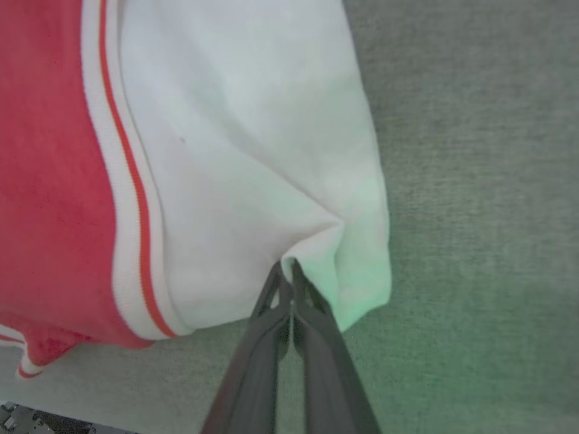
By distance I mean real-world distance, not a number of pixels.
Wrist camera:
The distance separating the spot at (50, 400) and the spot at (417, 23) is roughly 25.8 cm.
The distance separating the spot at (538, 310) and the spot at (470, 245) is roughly 2.9 cm.
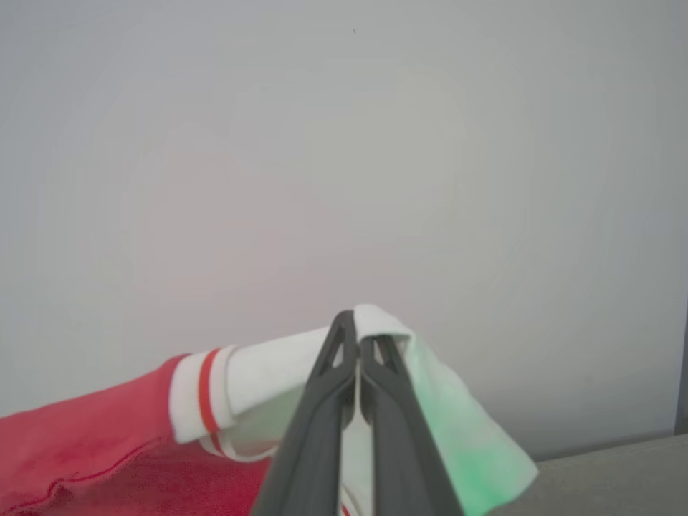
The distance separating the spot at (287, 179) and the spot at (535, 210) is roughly 22.6 cm.
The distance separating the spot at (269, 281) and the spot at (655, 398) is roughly 47.7 cm.
